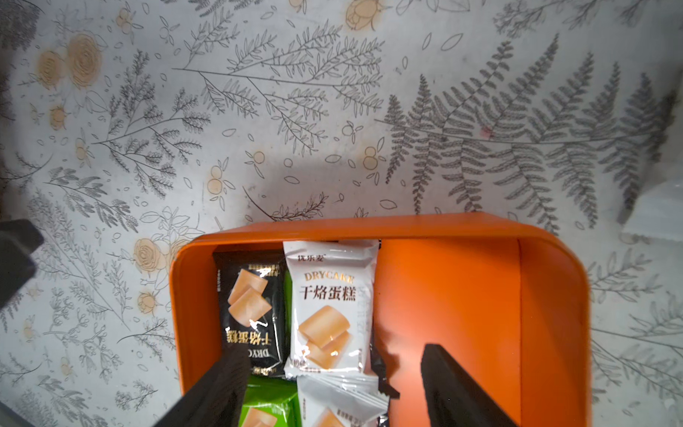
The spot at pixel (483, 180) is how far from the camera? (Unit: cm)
14.6 cm.
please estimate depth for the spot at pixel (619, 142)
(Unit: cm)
13.1 cm.
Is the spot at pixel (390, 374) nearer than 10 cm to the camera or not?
No.
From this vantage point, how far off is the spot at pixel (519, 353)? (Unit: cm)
14.7 cm.
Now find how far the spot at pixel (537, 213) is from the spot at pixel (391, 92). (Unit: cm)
10.4 cm.
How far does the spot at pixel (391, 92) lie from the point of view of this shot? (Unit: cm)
15.3 cm.
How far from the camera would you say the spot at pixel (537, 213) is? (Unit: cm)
14.2 cm.
